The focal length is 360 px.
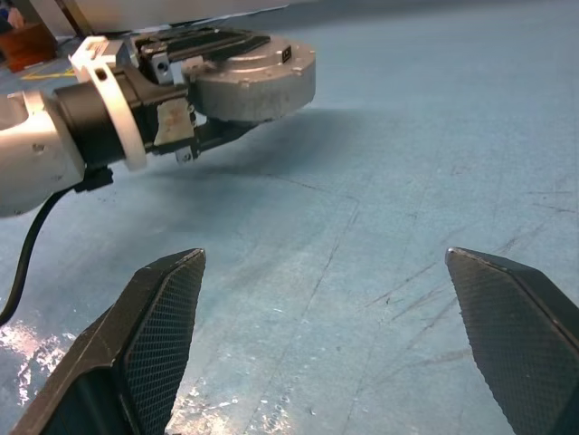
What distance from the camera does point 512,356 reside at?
7.5cm

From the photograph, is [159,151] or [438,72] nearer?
[159,151]

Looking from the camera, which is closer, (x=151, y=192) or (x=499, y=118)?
(x=499, y=118)

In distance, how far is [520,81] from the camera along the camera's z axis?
0.901 ft

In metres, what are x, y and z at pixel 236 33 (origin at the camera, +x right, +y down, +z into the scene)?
(-0.033, -0.119, 0.230)

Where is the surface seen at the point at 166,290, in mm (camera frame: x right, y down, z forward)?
(-26, 15, 76)

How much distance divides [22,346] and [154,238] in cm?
9.9

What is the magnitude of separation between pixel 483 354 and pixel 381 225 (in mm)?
125

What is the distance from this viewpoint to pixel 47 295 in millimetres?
238

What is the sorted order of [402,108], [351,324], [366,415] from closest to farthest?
[366,415]
[351,324]
[402,108]

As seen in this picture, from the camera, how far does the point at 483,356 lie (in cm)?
8.6

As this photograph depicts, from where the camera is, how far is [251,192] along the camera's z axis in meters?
0.261

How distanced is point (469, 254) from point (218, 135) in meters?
0.207

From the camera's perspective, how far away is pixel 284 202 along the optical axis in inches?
9.60

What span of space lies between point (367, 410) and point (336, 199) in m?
0.127

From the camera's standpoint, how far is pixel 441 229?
19.3cm

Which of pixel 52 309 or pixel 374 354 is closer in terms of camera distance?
pixel 374 354

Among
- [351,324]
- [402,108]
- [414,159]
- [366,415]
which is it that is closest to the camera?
[366,415]

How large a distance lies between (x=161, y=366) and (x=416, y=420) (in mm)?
106

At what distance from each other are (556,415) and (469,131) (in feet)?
0.726

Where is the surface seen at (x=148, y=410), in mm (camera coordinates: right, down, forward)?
(-26, 37, 67)

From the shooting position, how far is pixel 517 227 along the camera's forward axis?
181 millimetres

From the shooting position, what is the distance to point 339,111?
315 mm
